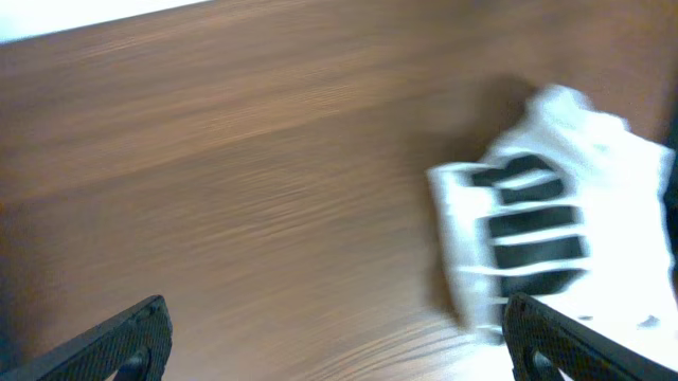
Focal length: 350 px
1. Checking: how far is point (561, 216) from my camera right now in cm?
The distance between the lens and point (561, 216) is 32.4 centimetres.
2. Along the viewing direction, how far away is point (434, 240) in cm?
Seen from the camera, point (434, 240) lies at a depth of 36.1 centimetres.
3. Roughly how far is point (71, 48) from point (561, 216) in the actual scene in cm?
The distance from point (71, 48) to point (561, 216) is 49.7 centimetres.
4. Give me the range from the camera to point (207, 170). [cm]
Seen from the camera, point (207, 170) lies at a depth of 33.6 centimetres.
